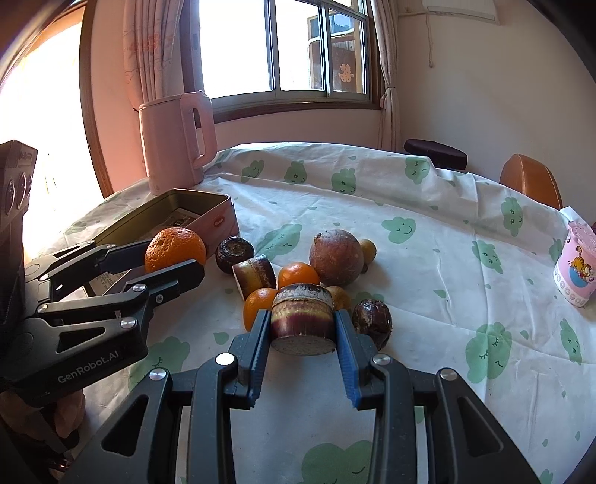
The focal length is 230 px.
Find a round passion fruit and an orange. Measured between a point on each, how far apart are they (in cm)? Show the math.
Round passion fruit: at (336, 257), depth ≈ 17.4 cm
Orange: at (173, 248), depth ≈ 12.9 cm
Offset in the image plane ≈ 10.8 cm
Depth offset = 17.4 − 12.9 = 4.5 cm
Distance = √(offset in the image plane² + depth offset²) = √(10.8² + 4.5²) = 11.7 cm
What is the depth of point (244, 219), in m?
0.307
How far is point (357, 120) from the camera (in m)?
1.735
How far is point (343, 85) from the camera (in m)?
1.589
